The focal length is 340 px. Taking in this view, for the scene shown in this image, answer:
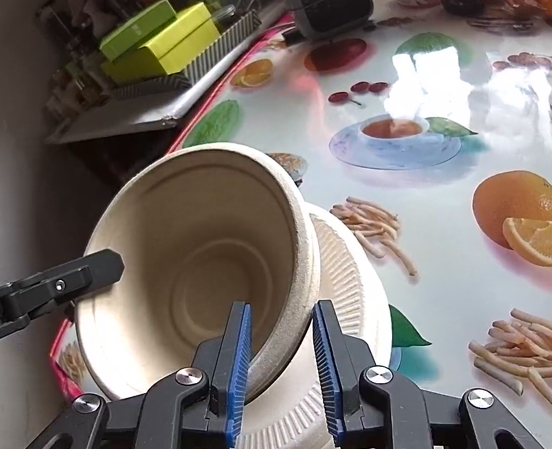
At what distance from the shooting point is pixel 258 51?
47.7cm

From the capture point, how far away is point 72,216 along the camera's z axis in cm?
103.0

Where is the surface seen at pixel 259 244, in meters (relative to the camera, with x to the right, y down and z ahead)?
(-0.008, 0.010, 0.171)

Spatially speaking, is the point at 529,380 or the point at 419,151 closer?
the point at 529,380

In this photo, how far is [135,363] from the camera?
0.508 feet

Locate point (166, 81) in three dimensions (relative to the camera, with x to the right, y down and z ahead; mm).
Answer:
(-197, -255, 544)

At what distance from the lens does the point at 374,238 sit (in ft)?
0.692

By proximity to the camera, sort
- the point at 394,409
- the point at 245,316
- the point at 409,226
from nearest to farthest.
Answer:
the point at 394,409 < the point at 245,316 < the point at 409,226

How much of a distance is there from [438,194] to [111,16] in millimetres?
1009

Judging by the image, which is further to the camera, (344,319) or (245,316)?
(344,319)

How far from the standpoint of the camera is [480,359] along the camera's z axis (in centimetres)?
14.0

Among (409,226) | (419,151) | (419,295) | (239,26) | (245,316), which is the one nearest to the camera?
(245,316)

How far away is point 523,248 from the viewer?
0.160 metres

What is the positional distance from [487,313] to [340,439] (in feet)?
0.428

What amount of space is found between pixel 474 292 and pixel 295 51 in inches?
15.56

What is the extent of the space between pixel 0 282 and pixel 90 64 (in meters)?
0.748

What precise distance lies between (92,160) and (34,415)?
103.0 centimetres

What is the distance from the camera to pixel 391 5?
41.6 cm

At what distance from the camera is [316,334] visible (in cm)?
10.7

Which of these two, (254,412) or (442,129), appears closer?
(254,412)

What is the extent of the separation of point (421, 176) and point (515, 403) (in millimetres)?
161

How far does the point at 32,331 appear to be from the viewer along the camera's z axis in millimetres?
920

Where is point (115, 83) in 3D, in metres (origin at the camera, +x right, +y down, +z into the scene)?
(-0.382, -0.335, 0.689)
